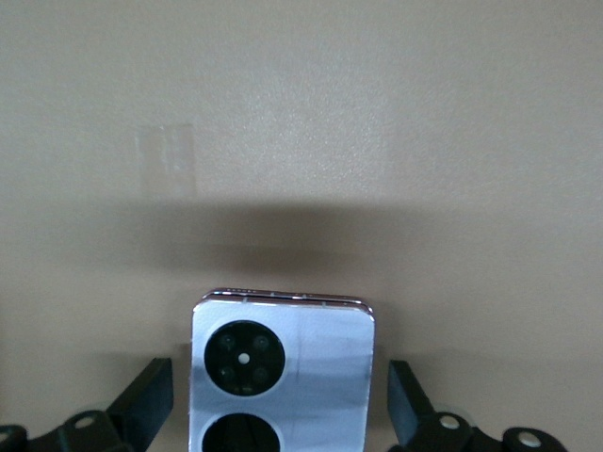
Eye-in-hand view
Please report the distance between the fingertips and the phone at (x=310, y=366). ~2.7 centimetres.
